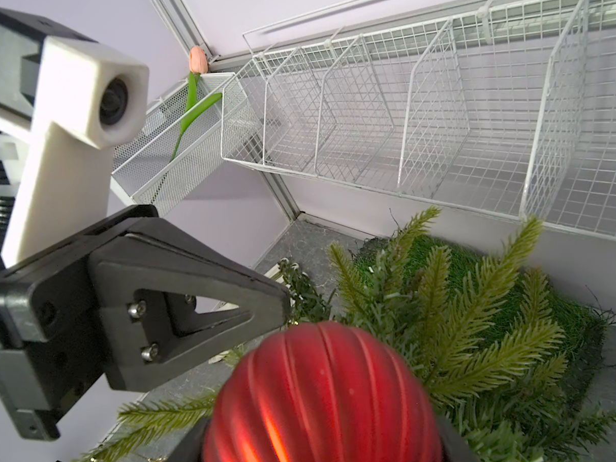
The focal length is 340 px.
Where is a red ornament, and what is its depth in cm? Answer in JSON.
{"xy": [322, 451], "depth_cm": 6.4}
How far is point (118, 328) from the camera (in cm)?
14.6
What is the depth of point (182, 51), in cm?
67.3
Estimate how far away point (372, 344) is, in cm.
8.1
